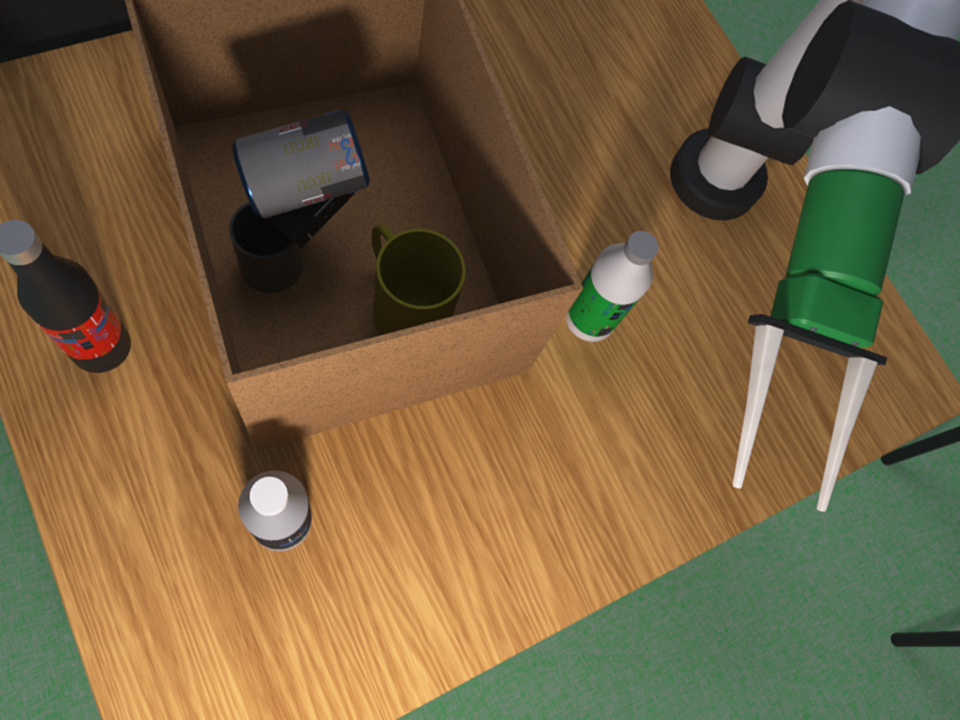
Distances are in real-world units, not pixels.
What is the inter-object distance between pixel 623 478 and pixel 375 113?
52.0 cm

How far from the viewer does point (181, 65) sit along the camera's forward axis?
2.729 ft

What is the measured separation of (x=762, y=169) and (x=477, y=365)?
1.537ft

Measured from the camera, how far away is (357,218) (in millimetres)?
913

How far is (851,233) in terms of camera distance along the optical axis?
518 millimetres

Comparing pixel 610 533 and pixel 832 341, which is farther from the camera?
pixel 610 533

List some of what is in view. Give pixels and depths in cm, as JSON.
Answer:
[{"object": "mug", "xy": [414, 278], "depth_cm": 89.0}]

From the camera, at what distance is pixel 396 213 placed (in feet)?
3.027

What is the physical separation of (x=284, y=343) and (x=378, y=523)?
0.706 feet

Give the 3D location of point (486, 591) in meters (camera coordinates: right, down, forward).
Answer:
(0.006, 0.231, 0.797)

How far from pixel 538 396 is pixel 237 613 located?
37.5 cm

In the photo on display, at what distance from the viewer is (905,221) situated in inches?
78.86

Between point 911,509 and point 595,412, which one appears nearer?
point 595,412

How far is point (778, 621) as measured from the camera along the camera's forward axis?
160.7cm

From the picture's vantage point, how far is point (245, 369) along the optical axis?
83.3 cm

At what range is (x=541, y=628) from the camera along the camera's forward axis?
794mm

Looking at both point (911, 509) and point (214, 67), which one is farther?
point (911, 509)

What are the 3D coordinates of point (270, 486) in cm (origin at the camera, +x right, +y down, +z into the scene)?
(-17.3, 10.5, 66.1)
